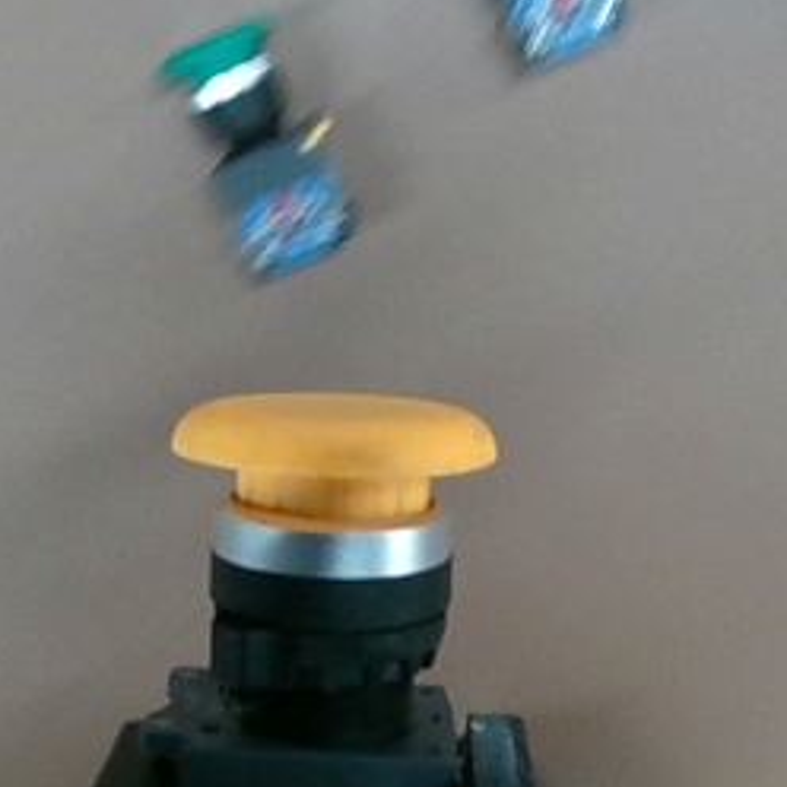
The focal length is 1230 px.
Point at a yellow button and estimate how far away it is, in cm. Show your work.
Location: (353, 458)
Edge pixels: (188, 460), (493, 460)
Apparent size = 493 - 188 = 305 px
True size ≈ 4.0 cm
Depth = focal length · true size / apparent size = 1230 · 4.0 / 305 = 16.1 cm
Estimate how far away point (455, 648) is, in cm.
46.6
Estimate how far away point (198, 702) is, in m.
0.154
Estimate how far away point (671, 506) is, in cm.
44.8
